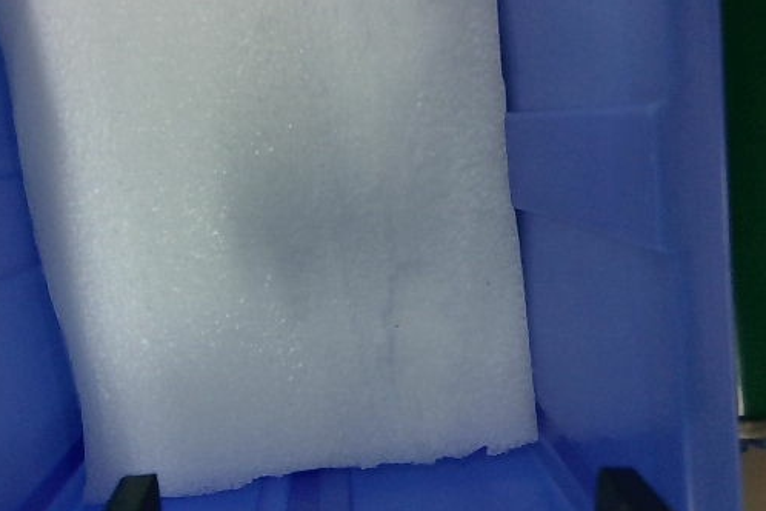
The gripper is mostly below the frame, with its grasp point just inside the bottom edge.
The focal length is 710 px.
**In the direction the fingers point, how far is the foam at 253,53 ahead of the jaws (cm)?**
9.4 centimetres in the pointing direction.

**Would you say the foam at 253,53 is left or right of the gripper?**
Left.

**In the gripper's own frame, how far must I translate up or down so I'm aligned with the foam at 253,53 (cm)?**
You'd move 10.9 centimetres up.

